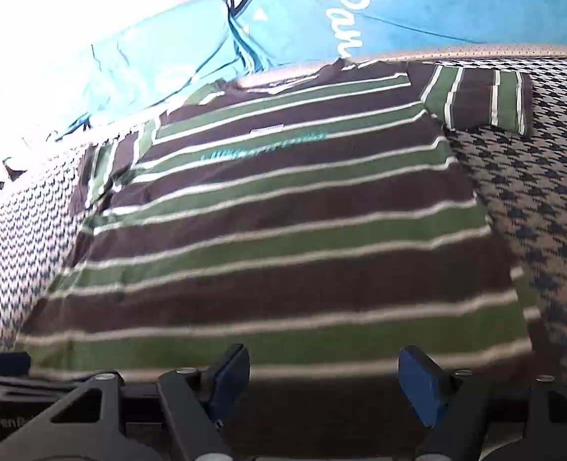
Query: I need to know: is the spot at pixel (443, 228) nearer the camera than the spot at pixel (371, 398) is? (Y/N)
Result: N.
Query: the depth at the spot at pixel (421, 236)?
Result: 0.226 m.
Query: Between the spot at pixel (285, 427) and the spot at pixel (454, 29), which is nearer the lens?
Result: The spot at pixel (285, 427).
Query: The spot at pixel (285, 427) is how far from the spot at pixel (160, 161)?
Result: 0.349 m.
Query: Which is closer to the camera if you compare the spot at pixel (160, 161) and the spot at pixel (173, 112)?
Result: The spot at pixel (160, 161).
